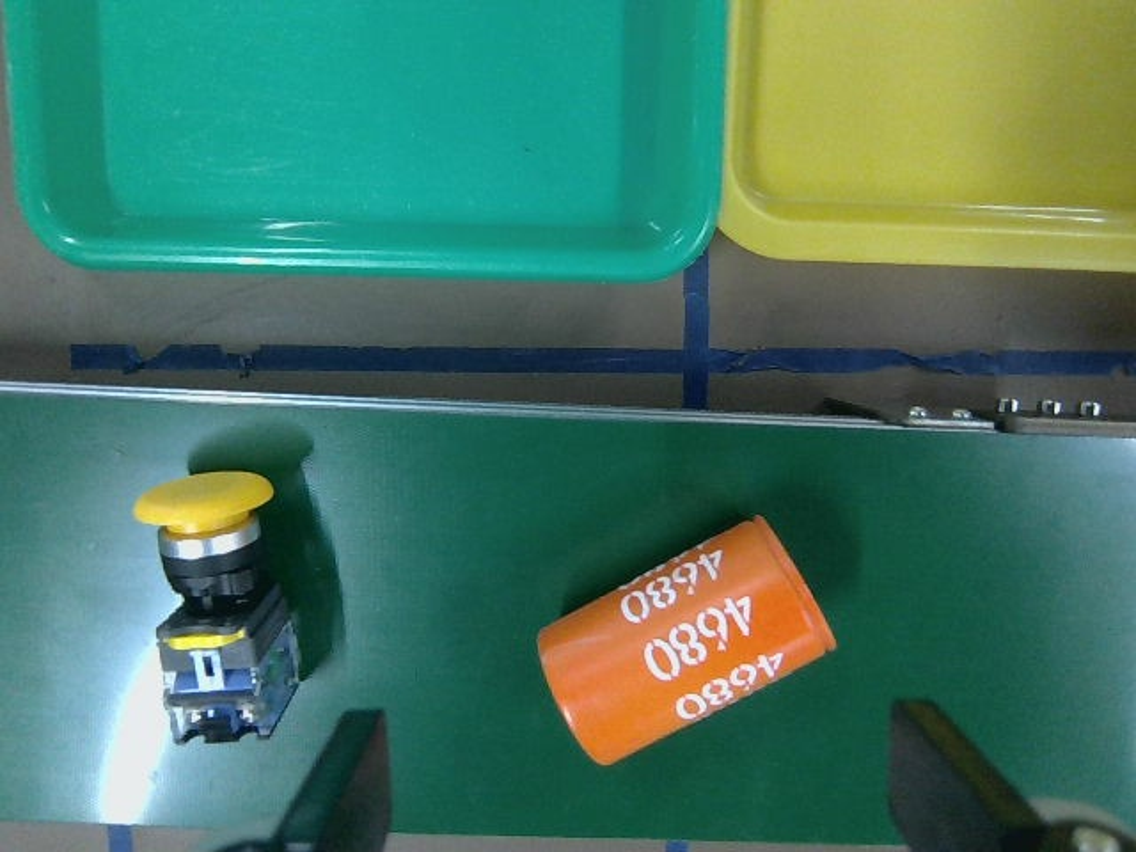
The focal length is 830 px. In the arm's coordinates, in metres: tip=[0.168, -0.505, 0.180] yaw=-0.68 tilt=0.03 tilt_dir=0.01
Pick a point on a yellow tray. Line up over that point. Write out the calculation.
Yellow tray: at (906, 132)
Where the gripper would land: (606, 602)
Gap right in the picture ≈ 0.125 m
Gap up in the picture ≈ 0.154 m
Picture right, in the arm's axes = (cos(yaw), sin(yaw)) = (cos(-0.68), sin(-0.68)) = (0.778, -0.629)
Picture up, in the arm's axes = (-sin(yaw), cos(yaw)) = (0.629, 0.778)
Move = gap right · picture right + gap up · picture up = 0.125 · (0.778, -0.629) + 0.154 · (0.629, 0.778) = (0.194, 0.041) m
Goal = tip + move = (0.168, -0.505) + (0.194, 0.041) = (0.362, -0.464) m
Distance to move = √(0.194² + 0.041²) = 0.198 m
Lined up before moving (within 0.02 m)? 0.198 ≥ 0.02, so no
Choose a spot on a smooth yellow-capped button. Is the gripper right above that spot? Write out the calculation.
Smooth yellow-capped button: at (199, 504)
Where the gripper would land: (606, 602)
Gap right in the picture ≈ -0.119 m
Gap up in the picture ≈ 0.030 m
Picture right, in the arm's axes = (cos(yaw), sin(yaw)) = (cos(-0.68), sin(-0.68)) = (0.778, -0.629)
Picture up, in the arm's axes = (-sin(yaw), cos(yaw)) = (0.629, 0.778)
Move = gap right · picture right + gap up · picture up = -0.119 · (0.778, -0.629) + 0.030 · (0.629, 0.778) = (-0.074, 0.098) m
Goal = tip + move = (0.168, -0.505) + (-0.074, 0.098) = (0.094, -0.407) m
Distance to move = √((-0.074)² + 0.098²) = 0.123 m
Lined up (within 0.02 m)? 0.123 ≥ 0.02, so no
